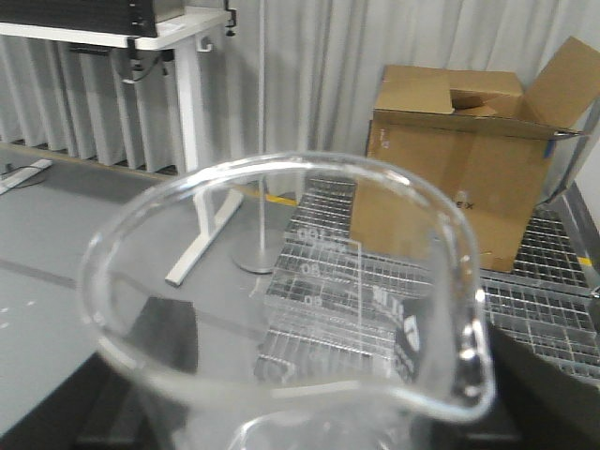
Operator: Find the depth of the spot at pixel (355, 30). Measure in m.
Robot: 1.84 m
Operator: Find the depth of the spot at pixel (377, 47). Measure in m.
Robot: 1.85 m
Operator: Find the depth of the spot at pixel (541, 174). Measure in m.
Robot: 1.29 m
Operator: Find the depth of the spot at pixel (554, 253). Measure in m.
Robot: 1.58 m
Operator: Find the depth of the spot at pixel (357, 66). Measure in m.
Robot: 1.91 m
